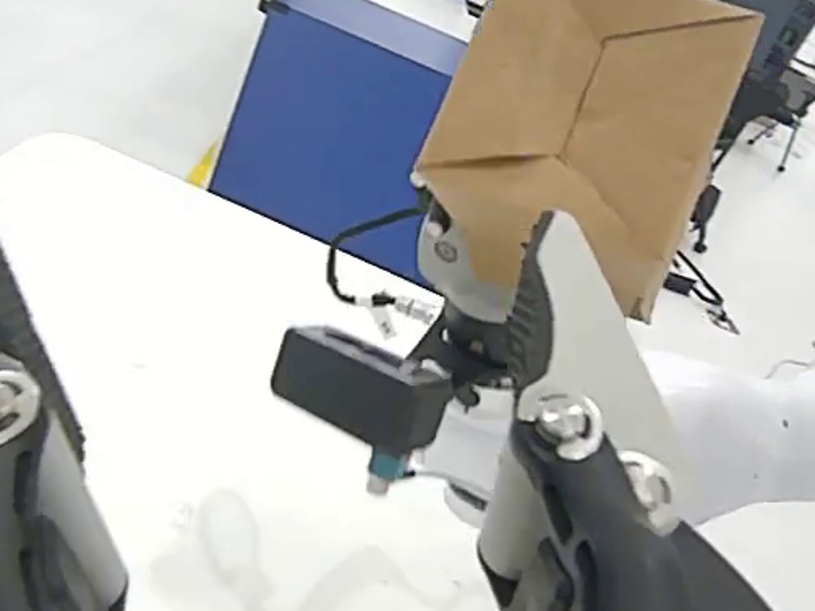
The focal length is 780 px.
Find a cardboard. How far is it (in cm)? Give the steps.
Pixel: (592, 89)
Edge pixels: (450, 86), (707, 177)
Apparent span = √((707 - 450)² + (177 - 86)²) = 273 px
Real span ≈ 8.2 cm
Depth = focal length · real span / apparent span = 780 · 8.2 / 273 = 23.4 cm
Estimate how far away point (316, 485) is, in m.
0.562
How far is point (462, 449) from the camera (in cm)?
40.4
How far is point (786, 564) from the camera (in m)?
2.033
